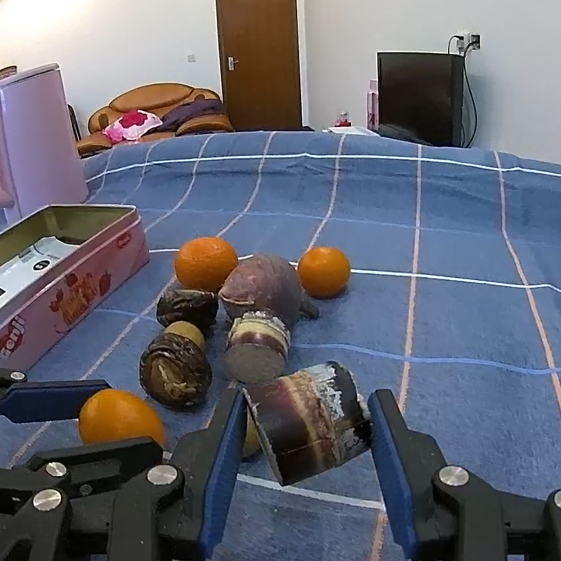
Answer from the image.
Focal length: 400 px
**Question:** Which way do you tap the kettle, right or left in this view, to close the gap between it and the brown cut cylindrical root chunk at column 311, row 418?
**Answer:** right

**Question:** Once the picture is rotated 180 degrees, which would have the larger top-origin y pixel value, the kettle or the brown cut cylindrical root chunk?
**Answer:** the kettle

**Question:** After a quarter turn counterclockwise, is the kettle below or above the brown cut cylindrical root chunk?
**Answer:** below

**Question:** Is it false that the blue cloth at column 547, row 378 sits left of the photo's centre?
**Answer:** yes

**Question:** If a sensor reports each object's distance from the lens in meters, which reading would be lower, the kettle or the brown cut cylindrical root chunk?
**Answer:** the brown cut cylindrical root chunk

**Question:** Sorting items by how far they are from the camera, farthest first, does the brown cut cylindrical root chunk come after the kettle?
**Answer:** yes

